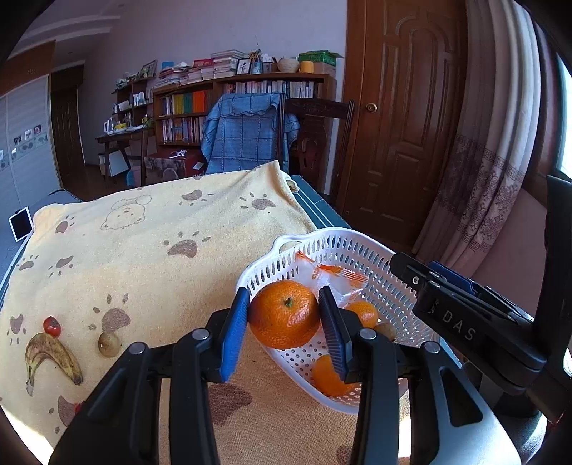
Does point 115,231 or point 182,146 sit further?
point 182,146

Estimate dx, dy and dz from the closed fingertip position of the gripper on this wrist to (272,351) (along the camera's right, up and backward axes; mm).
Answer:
(-8, -41, 0)

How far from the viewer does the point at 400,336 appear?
0.194 metres

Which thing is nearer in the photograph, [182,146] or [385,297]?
[385,297]

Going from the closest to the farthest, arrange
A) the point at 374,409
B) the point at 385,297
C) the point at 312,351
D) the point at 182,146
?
1. the point at 374,409
2. the point at 312,351
3. the point at 385,297
4. the point at 182,146

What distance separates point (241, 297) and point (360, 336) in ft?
0.205

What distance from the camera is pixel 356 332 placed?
8.1 centimetres

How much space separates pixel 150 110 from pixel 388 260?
273.6cm

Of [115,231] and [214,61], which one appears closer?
[115,231]

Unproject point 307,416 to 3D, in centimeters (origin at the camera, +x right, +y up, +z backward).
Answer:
(2.0, -15.7, -14.4)

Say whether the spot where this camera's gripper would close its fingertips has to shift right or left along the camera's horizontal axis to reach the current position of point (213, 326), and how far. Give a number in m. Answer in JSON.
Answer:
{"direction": "left", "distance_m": 0.030}

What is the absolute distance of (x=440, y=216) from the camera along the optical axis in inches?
42.57

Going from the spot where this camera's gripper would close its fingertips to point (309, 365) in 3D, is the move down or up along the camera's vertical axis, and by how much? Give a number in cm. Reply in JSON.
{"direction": "down", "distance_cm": 8.9}

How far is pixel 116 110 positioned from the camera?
6.149 feet

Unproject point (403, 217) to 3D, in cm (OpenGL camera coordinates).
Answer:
(87.7, 13.8, -144.9)

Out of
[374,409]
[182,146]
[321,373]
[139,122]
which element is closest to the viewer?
[374,409]

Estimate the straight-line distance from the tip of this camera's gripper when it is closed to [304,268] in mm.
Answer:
90

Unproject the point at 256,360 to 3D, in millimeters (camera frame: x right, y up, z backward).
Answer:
(-26, -119, -187)

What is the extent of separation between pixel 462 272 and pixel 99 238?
4.634ft

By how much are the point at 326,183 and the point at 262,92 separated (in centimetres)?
79.4

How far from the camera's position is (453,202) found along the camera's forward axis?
3.191 ft

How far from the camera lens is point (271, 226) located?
357mm

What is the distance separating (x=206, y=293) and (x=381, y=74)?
1.529m

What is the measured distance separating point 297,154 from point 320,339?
1.166 meters

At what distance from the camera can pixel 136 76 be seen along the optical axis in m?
1.587

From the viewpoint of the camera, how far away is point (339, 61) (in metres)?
1.069

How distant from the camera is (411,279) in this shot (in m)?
0.135
